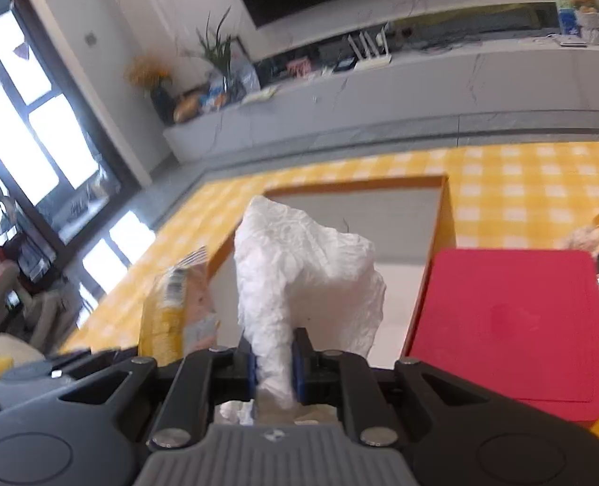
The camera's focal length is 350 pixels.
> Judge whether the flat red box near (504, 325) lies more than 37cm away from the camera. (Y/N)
N.
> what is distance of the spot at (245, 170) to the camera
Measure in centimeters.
About 198.2cm.
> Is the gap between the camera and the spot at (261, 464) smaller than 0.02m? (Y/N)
N.
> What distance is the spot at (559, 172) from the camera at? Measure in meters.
About 0.387m.
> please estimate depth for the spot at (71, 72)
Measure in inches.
About 81.0in.
